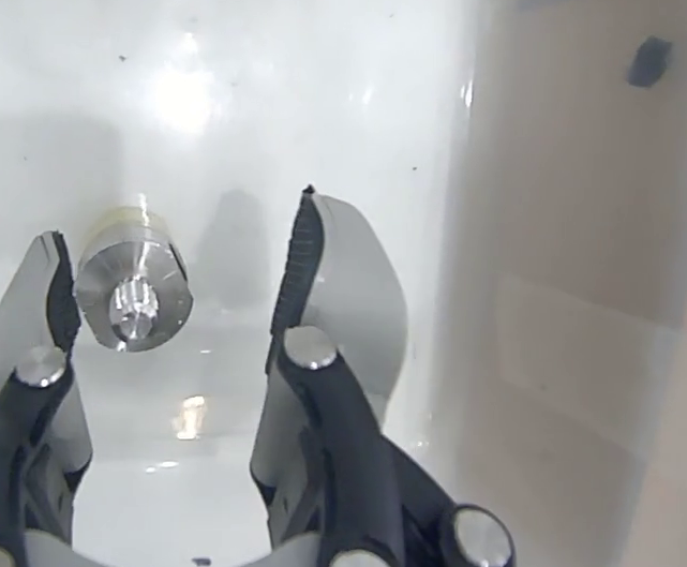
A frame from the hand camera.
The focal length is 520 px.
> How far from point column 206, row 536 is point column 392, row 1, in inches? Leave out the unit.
7.1
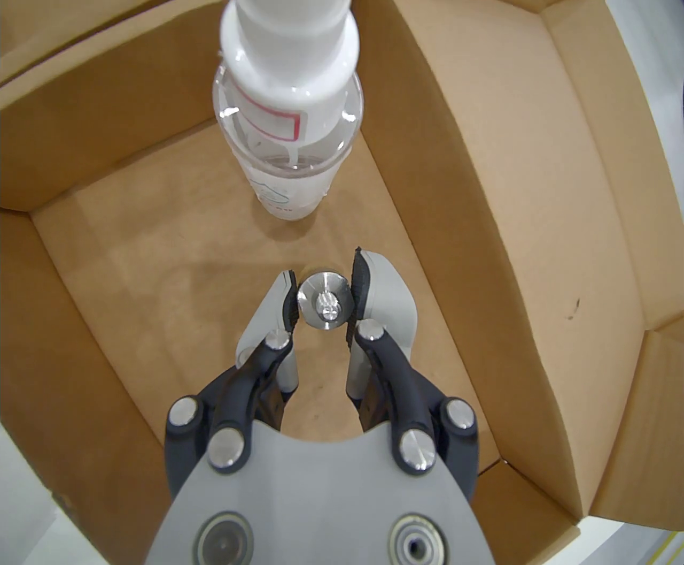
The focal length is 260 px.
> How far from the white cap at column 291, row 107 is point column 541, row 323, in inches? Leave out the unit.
5.6
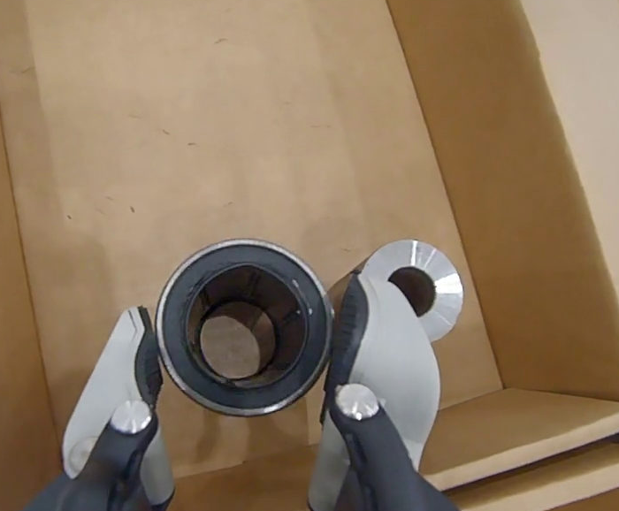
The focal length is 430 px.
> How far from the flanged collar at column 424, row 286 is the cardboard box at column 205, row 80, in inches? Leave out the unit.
5.6
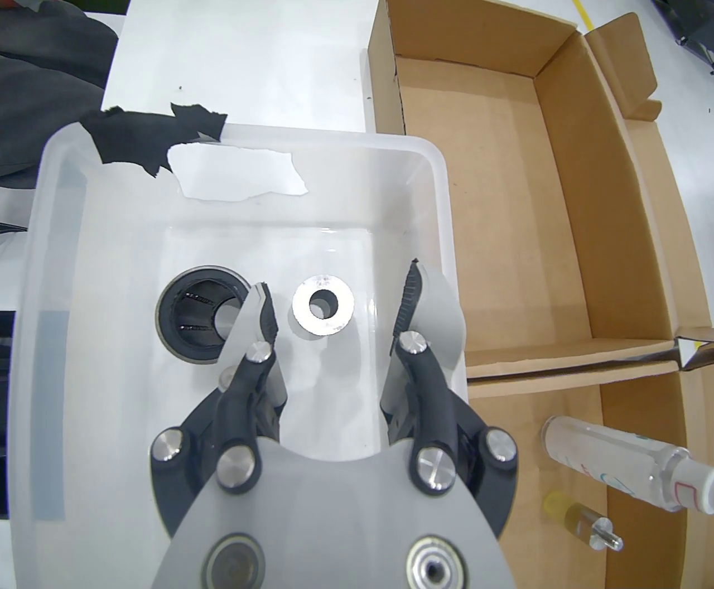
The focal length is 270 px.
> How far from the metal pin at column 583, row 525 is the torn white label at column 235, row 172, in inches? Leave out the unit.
13.6
